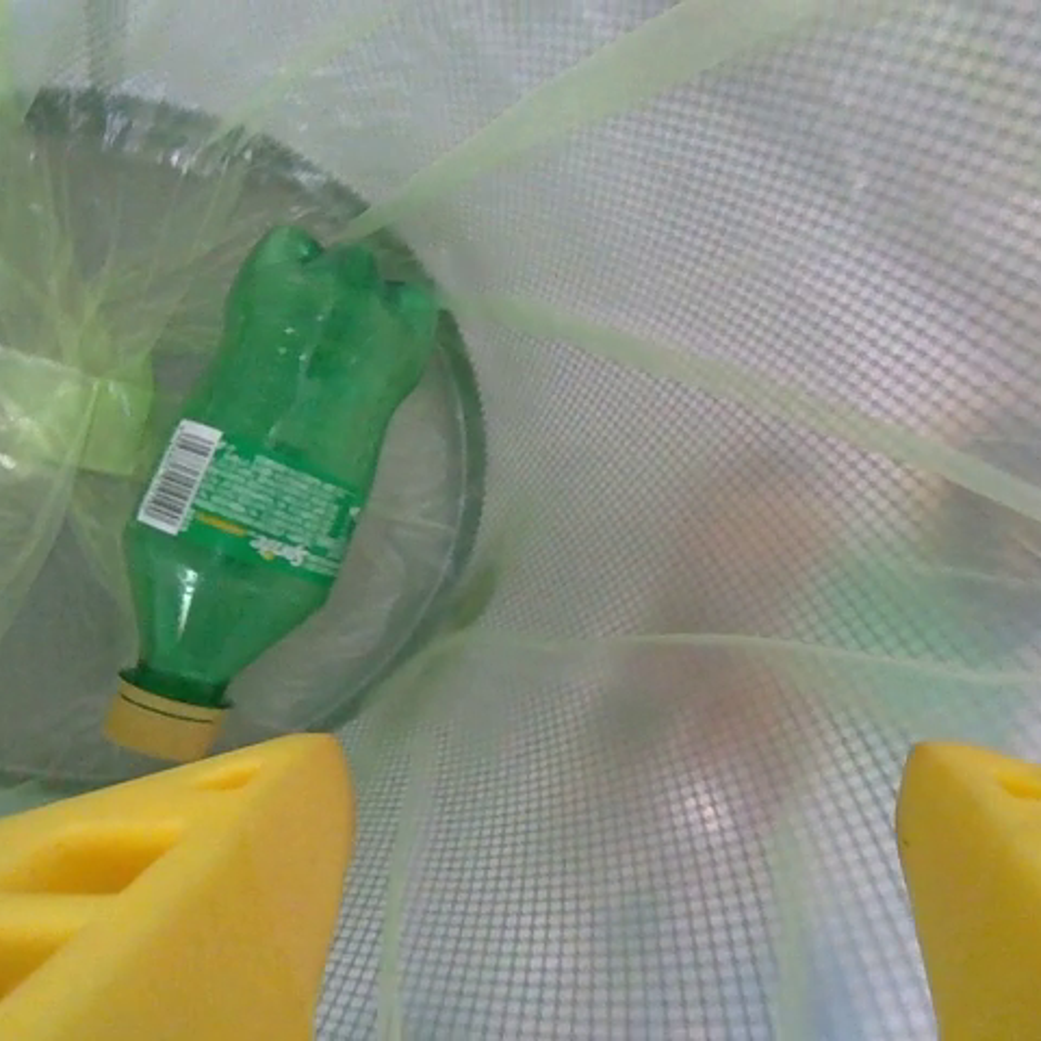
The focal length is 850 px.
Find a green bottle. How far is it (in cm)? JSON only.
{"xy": [237, 536], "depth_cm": 22.6}
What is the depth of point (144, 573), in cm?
22.4
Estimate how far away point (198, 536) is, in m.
0.222
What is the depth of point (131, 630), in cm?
27.1
